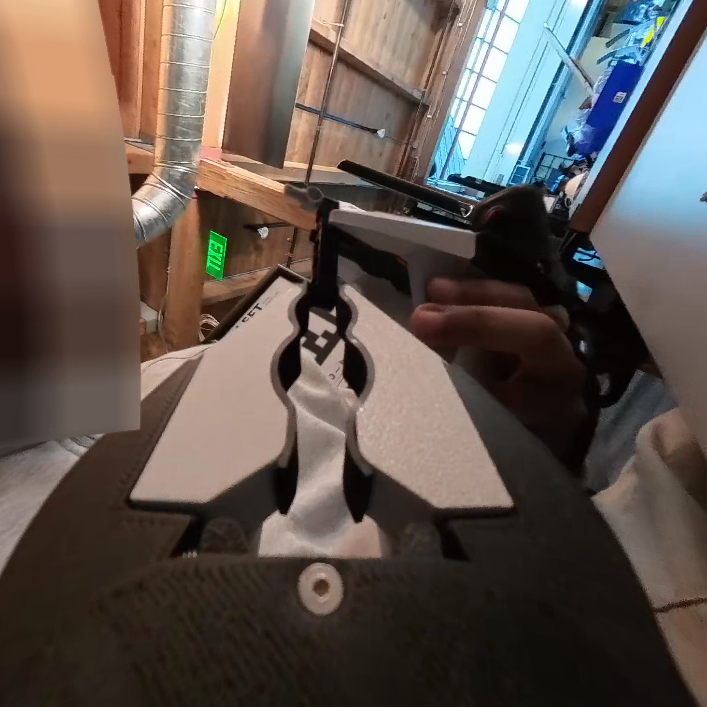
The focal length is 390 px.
depth from camera for the spot at pixel (166,116)
(in metres) Just the number.
Answer: 1.923
checking depth order, the spot at pixel (488,450) or the spot at pixel (405,575) nearer the camera?
Answer: spot at pixel (405,575)
Am I right that the spot at pixel (677,355) is closer to the camera than the spot at pixel (696,485), or not? Write 1 for yes and 0 for no.
Answer: 1
Depth check: is the spot at pixel (183,223) in front of the spot at pixel (203,332) from the camera's point of view? Write 1 for yes and 0 for no.
Answer: 1
Please estimate how far the spot at pixel (183,223) lies from the spot at pixel (166,116). (in metres) Just the number.
Answer: 0.795
